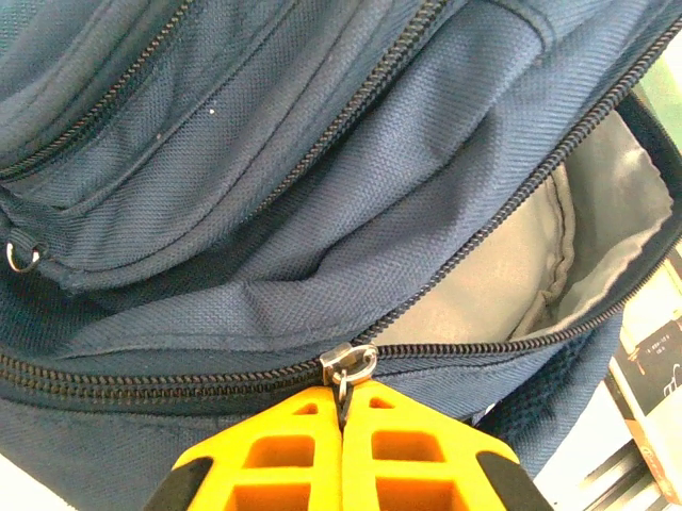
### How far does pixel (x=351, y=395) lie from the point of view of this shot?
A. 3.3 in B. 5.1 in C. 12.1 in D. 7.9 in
A. 3.3 in

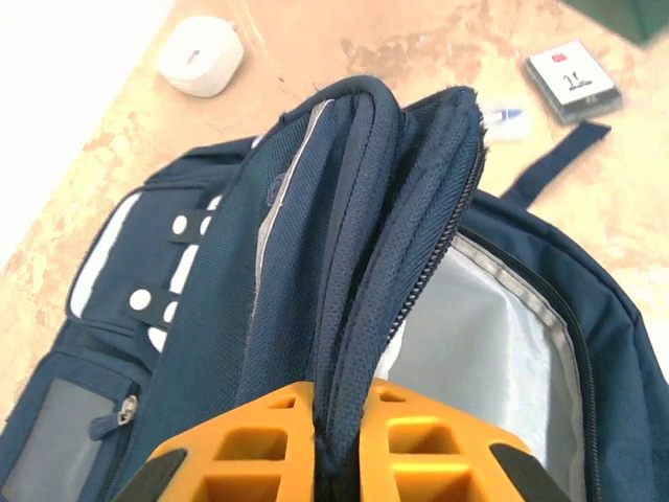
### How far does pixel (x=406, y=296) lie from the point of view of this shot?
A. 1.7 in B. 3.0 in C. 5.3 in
B. 3.0 in

